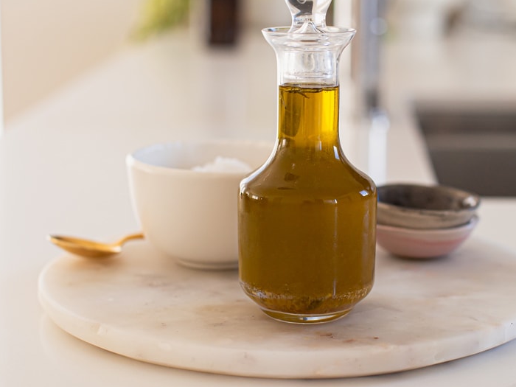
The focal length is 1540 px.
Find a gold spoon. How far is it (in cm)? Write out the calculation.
Position in the image: (92, 245)
Edges: (49, 239), (144, 237)
Span in pixels = √((144 − 49)² + (239 − 237)²) = 95 px
Actual span ≈ 5.2 cm
Depth = focal length × actual span ÷ span in pixels = 1540 × 5.2 ÷ 95 = 84.3 cm
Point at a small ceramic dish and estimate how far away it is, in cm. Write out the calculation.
Position in the image: (424, 206)
Edges: (378, 204), (478, 206)
Span in pixels = √((478 − 378)² + (206 − 204)²) = 100 px
Actual span ≈ 5.7 cm
Depth = focal length × actual span ÷ span in pixels = 1540 × 5.7 ÷ 100 = 87.8 cm
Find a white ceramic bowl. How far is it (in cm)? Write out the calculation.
Position in the image: (192, 199)
Edges: (188, 143), (193, 266)
Span in pixels = √((193 − 188)² + (266 − 143)²) = 123 px
Actual span ≈ 6.6 cm
Depth = focal length × actual span ÷ span in pixels = 1540 × 6.6 ÷ 123 = 82.6 cm
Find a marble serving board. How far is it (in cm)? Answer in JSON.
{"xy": [272, 348], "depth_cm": 72.2}
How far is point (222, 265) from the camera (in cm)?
83.0
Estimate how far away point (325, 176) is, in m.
0.73
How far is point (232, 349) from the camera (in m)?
0.72
